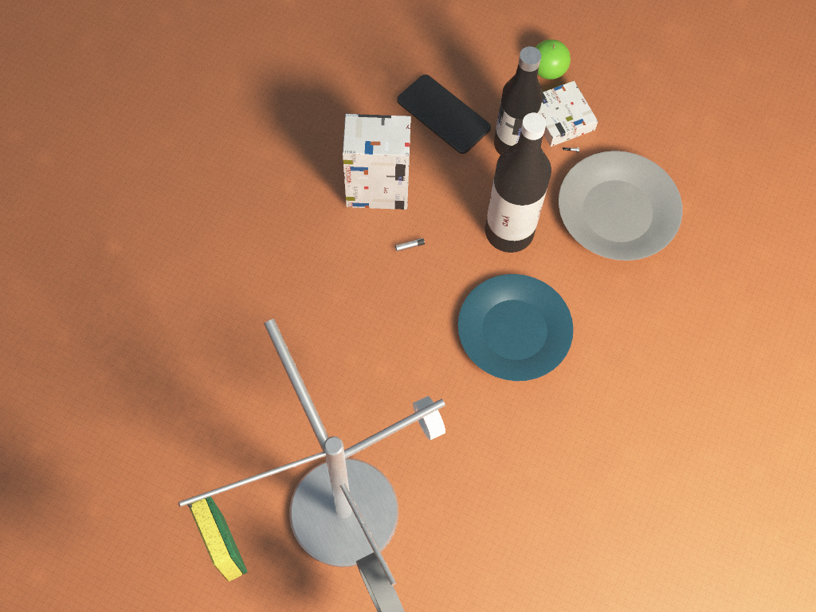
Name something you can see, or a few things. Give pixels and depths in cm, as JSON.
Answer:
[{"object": "plate", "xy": [515, 327], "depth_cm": 159.6}]

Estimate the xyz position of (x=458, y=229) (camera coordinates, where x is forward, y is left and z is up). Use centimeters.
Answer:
(166.2, -7.8, 11.7)

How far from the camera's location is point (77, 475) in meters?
1.501

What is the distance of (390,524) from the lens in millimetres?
1469

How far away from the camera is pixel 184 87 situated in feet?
5.756

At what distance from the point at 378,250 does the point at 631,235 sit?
38.7 centimetres

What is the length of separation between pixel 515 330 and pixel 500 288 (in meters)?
0.068

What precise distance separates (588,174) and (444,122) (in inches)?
9.57

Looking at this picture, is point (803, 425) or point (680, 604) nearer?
point (680, 604)

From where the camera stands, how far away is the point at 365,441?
1230 millimetres

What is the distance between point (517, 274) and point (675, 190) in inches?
11.24

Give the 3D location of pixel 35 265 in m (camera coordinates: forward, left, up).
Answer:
(1.625, 0.558, 0.060)

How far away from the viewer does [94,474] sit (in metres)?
1.502

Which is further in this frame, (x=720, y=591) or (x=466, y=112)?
(x=466, y=112)

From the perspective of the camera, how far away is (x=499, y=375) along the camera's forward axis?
5.098ft

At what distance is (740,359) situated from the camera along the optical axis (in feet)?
5.206

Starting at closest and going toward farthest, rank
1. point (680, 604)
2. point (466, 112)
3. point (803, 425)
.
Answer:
1. point (680, 604)
2. point (803, 425)
3. point (466, 112)

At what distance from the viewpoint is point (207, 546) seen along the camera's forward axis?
3.629ft
